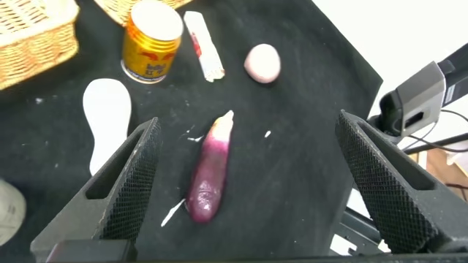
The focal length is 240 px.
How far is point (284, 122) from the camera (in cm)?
43.0
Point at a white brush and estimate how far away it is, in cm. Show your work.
Pixel: (106, 97)
Endpoints: (90, 127), (128, 123)
Span in the image = √((128 - 90)² + (127 - 123)²) = 38 px
Physical span ≈ 4.1 cm
Distance = focal length · physical span / span in the image = 240 · 4.1 / 38 = 25.9 cm
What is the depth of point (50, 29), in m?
0.25
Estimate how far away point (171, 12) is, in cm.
28.1
